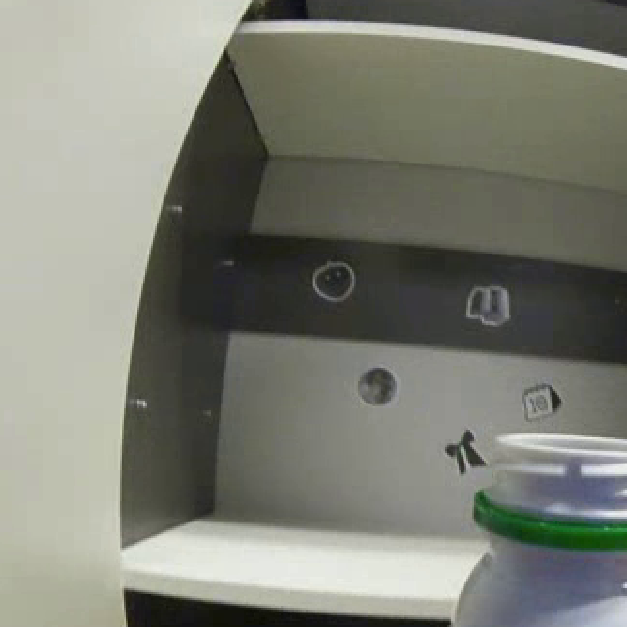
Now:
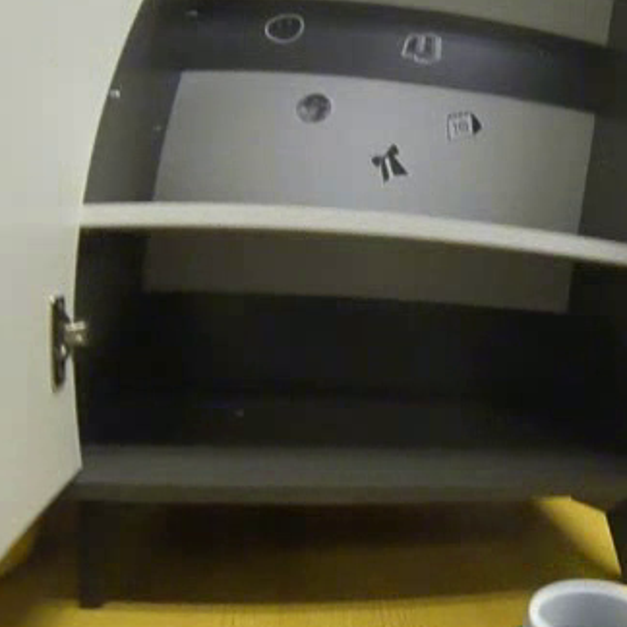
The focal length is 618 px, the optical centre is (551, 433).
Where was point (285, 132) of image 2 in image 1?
[349, 418]
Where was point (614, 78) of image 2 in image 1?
out of view
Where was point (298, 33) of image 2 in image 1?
[350, 288]
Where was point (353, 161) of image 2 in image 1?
[426, 452]
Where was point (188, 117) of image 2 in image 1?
[241, 397]
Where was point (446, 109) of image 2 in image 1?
[520, 382]
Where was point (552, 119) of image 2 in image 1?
out of view
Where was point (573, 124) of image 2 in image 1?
out of view
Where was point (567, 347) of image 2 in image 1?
out of view
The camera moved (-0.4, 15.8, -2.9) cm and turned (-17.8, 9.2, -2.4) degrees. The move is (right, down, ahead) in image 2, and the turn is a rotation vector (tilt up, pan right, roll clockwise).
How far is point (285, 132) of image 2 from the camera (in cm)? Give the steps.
Match in image 1: (349, 418)
Lens distortion: too large to triangulate
Estimated depth ≈ 55.1 cm
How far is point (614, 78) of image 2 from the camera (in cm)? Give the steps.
Match in image 1: out of view, so can't triangulate
Estimated depth ≈ 62.5 cm
